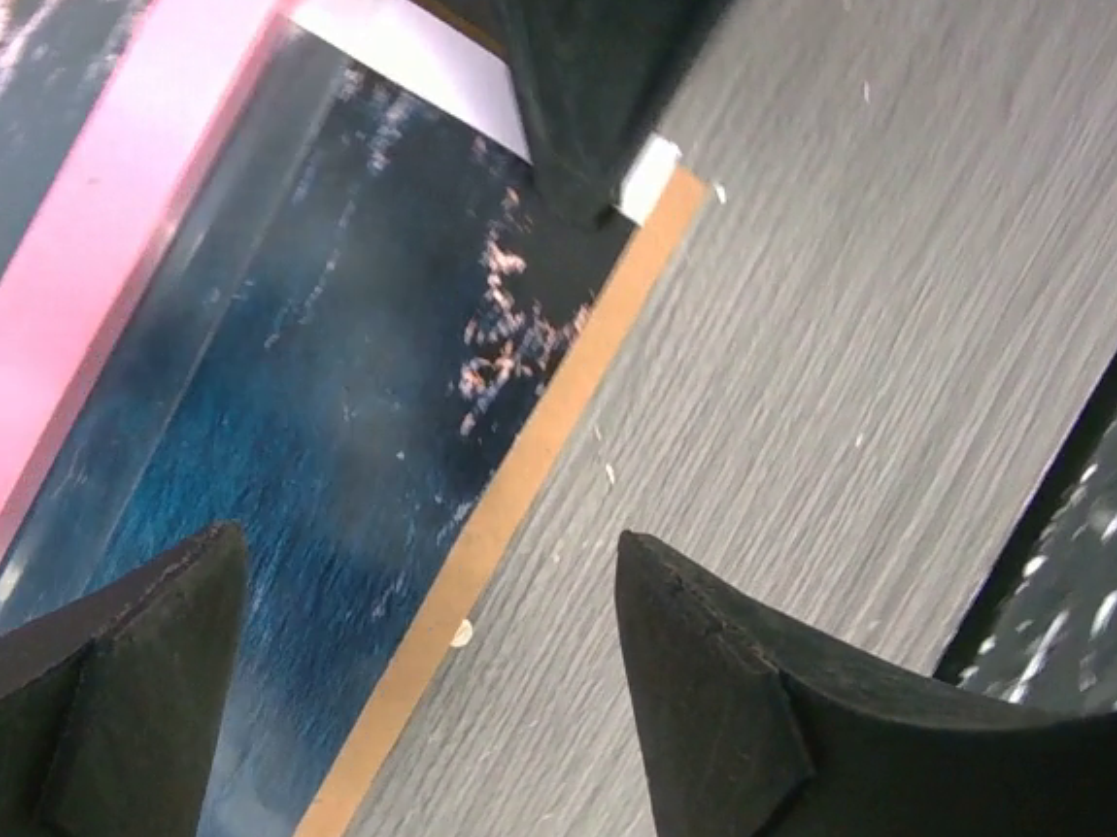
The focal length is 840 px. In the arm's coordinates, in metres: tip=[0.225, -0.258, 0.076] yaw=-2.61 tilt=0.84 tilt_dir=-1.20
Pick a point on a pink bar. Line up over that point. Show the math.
Pink bar: at (47, 362)
Where the gripper would land: (393, 508)
Gap right in the picture ≈ -0.072 m
Gap up in the picture ≈ 0.034 m
Picture right, in the arm's axes = (cos(yaw), sin(yaw)) = (cos(-2.61), sin(-2.61)) = (-0.862, -0.507)
Picture up, in the arm's axes = (-sin(yaw), cos(yaw)) = (0.507, -0.862)
Move = gap right × picture right + gap up × picture up = -0.072 × (-0.862, -0.507) + 0.034 × (0.507, -0.862) = (0.079, 0.007) m
Goal = tip + move = (0.225, -0.258) + (0.079, 0.007) = (0.304, -0.251) m
Distance to move = √(0.079² + 0.007²) = 0.079 m
Lined up already (within 0.02 m)? 0.079 ≥ 0.02, so no
